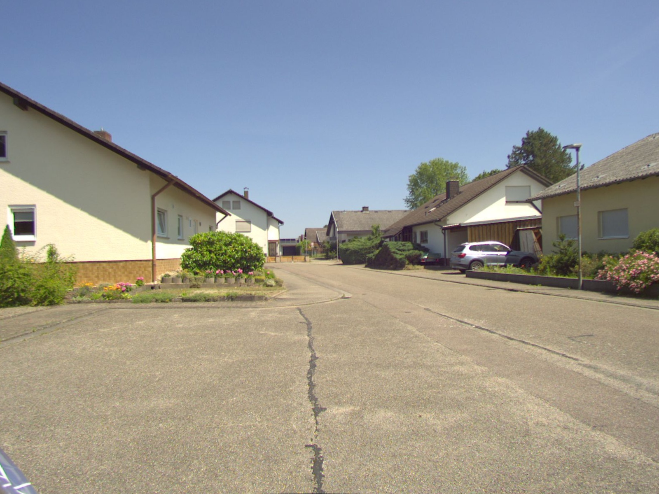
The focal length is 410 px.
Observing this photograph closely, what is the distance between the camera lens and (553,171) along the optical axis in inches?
2083

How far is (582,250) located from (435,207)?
1926 centimetres

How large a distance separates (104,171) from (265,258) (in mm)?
6854

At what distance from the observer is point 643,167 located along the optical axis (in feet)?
54.7

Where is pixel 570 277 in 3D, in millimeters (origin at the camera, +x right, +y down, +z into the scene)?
(8363, 1040, 14607)

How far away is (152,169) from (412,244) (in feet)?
71.0

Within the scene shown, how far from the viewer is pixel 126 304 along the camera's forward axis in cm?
1172

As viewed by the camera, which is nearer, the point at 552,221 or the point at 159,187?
the point at 159,187

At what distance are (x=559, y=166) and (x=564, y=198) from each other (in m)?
37.2

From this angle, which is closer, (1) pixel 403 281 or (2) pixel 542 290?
(2) pixel 542 290

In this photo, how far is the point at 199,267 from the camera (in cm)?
1597

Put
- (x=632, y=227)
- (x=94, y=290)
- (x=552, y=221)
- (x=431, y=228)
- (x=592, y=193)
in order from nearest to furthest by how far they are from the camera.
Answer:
(x=94, y=290), (x=632, y=227), (x=592, y=193), (x=552, y=221), (x=431, y=228)

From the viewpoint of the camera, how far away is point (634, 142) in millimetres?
23531

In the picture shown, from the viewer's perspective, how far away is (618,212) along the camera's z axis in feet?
59.7

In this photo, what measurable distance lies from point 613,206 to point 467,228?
8.71m

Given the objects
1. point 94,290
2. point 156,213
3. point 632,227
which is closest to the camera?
point 94,290

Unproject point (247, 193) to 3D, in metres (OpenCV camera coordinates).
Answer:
(-11.48, -7.23, 57.13)

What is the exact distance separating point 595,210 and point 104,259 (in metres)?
21.0

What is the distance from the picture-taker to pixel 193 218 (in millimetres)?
22116

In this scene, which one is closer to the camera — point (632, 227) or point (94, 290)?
point (94, 290)

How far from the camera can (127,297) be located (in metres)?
12.2

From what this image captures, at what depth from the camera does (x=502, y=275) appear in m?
18.2

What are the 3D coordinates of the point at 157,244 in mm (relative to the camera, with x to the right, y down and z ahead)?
(-6730, -99, 15787)
